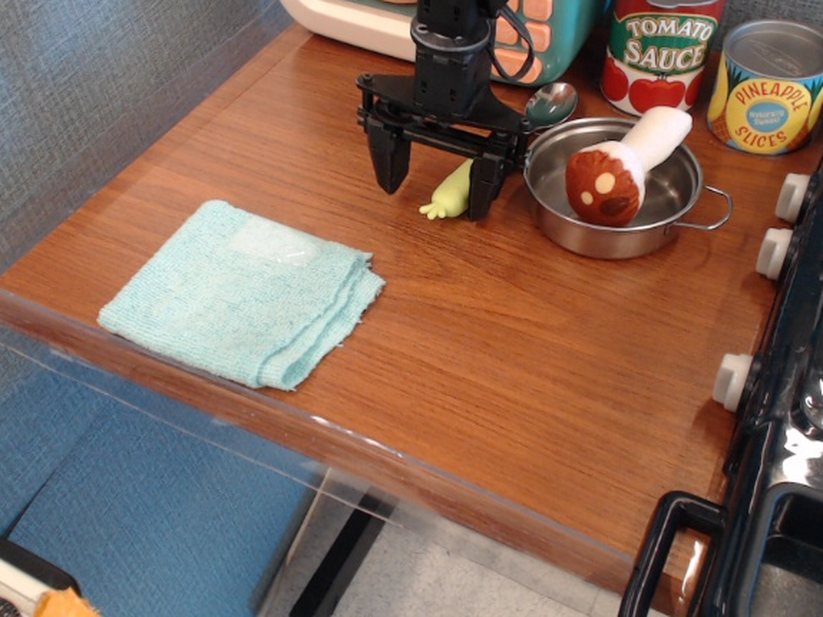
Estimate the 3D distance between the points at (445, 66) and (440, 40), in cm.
1.6
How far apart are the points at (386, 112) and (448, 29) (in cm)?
7.3
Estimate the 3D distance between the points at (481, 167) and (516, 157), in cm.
2.0
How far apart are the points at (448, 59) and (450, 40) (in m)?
0.012
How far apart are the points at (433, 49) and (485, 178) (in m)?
0.080
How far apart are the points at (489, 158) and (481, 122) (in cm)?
2.0
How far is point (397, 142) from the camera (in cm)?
49.9
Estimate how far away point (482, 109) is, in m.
0.468
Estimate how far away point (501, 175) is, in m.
0.472
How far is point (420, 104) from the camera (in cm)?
46.3
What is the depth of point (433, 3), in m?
0.421
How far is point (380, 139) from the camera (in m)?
0.486
